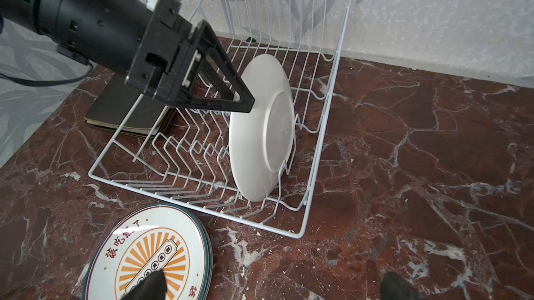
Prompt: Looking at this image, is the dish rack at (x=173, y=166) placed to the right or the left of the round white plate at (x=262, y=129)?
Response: Left.

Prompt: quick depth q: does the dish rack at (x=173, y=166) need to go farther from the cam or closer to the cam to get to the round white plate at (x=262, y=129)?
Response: Closer.

